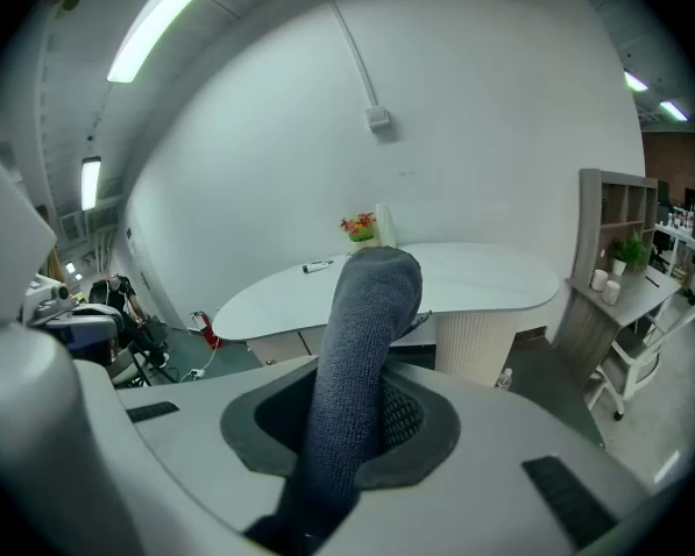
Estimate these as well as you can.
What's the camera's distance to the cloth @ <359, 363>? Around 7.9 centimeters.
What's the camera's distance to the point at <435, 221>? Around 73.6 centimeters.
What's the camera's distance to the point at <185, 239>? Around 124.9 centimeters.
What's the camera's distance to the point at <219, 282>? Around 133.6 centimeters.
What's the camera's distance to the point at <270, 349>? Around 57.9 centimeters.
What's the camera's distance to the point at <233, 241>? Around 109.4 centimeters.
